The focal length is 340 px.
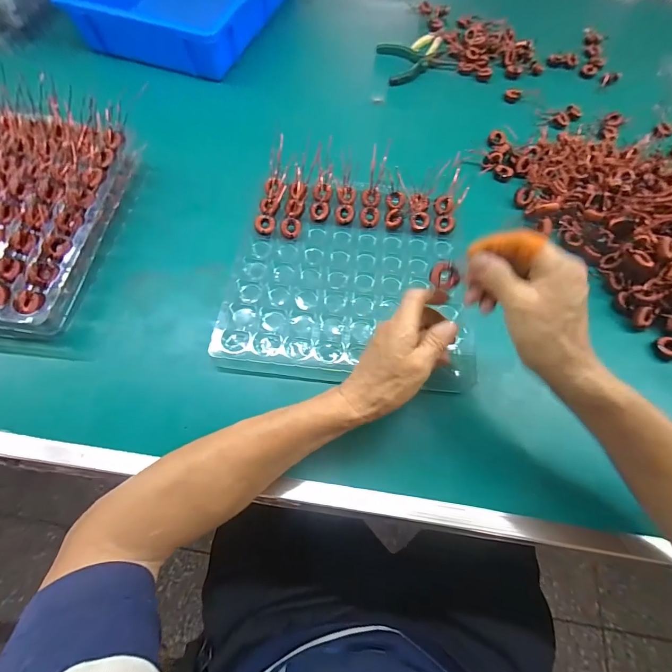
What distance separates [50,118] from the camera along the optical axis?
1.409 feet

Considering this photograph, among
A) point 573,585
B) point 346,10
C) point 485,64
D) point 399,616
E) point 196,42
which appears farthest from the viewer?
point 573,585

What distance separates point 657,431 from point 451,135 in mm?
531

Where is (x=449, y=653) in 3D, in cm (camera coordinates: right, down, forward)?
(12.2, 34.3, 36.5)

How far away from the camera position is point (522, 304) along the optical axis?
0.870ft

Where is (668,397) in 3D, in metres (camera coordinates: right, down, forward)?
(0.379, 0.071, 0.385)

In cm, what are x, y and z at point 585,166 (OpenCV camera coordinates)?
(35.8, -24.3, 48.5)

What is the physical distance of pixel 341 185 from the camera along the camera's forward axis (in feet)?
1.525

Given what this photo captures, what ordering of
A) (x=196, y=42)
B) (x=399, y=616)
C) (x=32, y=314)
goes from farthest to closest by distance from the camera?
(x=196, y=42)
(x=399, y=616)
(x=32, y=314)

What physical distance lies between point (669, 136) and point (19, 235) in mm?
959

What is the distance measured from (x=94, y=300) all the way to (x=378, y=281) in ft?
1.129

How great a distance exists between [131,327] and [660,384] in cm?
61.5

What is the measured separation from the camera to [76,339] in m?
0.377

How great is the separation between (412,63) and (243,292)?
0.564 metres

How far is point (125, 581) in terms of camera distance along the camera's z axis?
0.217 m

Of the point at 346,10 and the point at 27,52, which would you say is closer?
the point at 27,52

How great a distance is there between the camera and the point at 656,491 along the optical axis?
0.267m

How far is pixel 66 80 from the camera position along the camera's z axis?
42.7cm

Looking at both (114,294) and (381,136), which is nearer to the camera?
(114,294)

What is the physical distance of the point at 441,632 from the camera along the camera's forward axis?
0.376m

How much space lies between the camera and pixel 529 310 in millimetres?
262

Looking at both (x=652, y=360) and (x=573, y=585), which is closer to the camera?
(x=652, y=360)

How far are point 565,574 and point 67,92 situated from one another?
144.0cm
